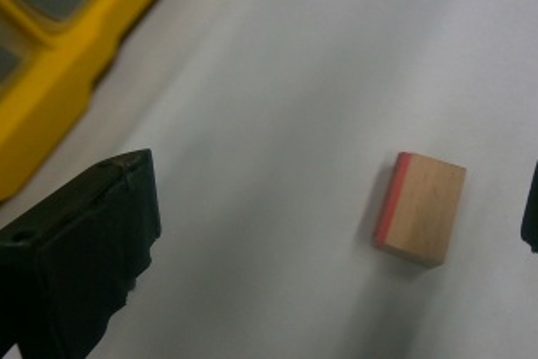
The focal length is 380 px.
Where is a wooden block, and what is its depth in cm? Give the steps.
Position in the image: (423, 197)
Endpoints: (406, 258), (435, 160)
Size in the image = sqrt((435 - 406)**2 + (258 - 160)**2) = 102 px
Physical size ~ 3.6 cm
Depth = focal length * physical size / size in the image = 380 * 3.6 / 102 = 13.4 cm
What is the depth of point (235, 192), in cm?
15.1
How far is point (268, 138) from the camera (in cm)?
15.9
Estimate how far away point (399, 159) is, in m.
0.136
